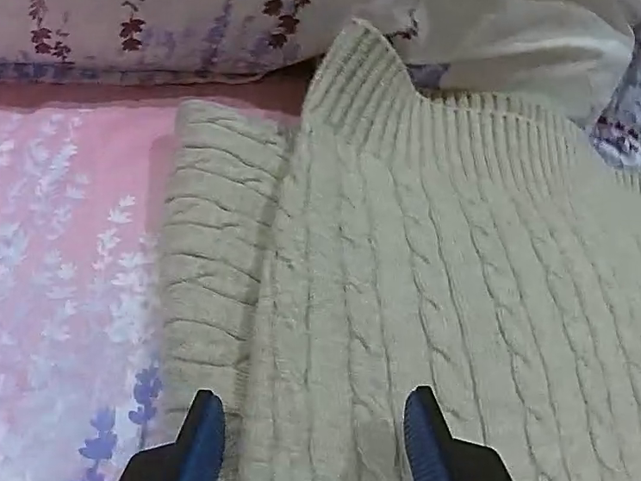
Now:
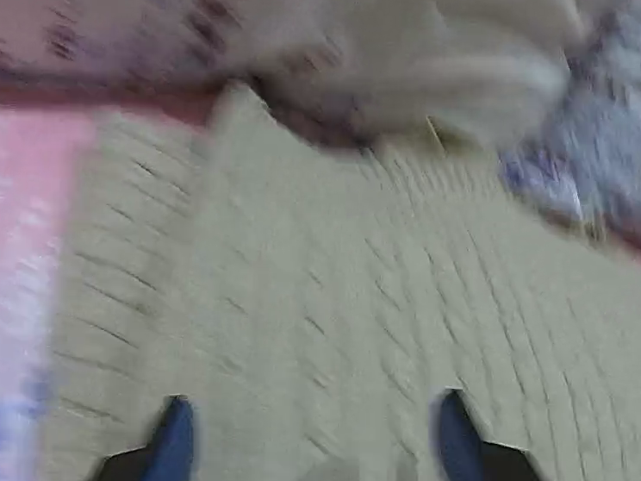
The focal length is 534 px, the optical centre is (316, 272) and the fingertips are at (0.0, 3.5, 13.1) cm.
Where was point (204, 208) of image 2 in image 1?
[306, 195]
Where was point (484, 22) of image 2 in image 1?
out of view
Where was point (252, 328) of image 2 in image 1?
[362, 314]
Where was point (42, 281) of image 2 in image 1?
[141, 281]
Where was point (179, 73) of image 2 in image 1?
[257, 60]
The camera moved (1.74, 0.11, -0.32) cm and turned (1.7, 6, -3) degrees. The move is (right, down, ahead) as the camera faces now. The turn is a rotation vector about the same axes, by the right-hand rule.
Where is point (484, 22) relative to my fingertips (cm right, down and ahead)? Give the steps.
Same point in image 1: out of view, so can't triangulate
Depth ≈ 23.2 cm
Right of the camera ≈ 8.3 cm
Down from the camera ≈ -12.2 cm
From the fingertips = (right, down, depth) - fingertips = (8.3, -12.2, 23.2) - (0.0, 3.5, 13.1) = (8.3, -15.7, 10.1) cm
Between the fingers? no
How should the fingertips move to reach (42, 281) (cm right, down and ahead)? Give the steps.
Same point in image 1: (141, 281)
Lens distortion: too large to triangulate
Depth ≈ 16.2 cm
Right of the camera ≈ -9.2 cm
Down from the camera ≈ 0.3 cm
From the fingertips = (right, down, depth) - fingertips = (-9.2, 0.3, 16.2) - (0.0, 3.5, 13.1) = (-9.2, -3.2, 3.1) cm
Between the fingers? no
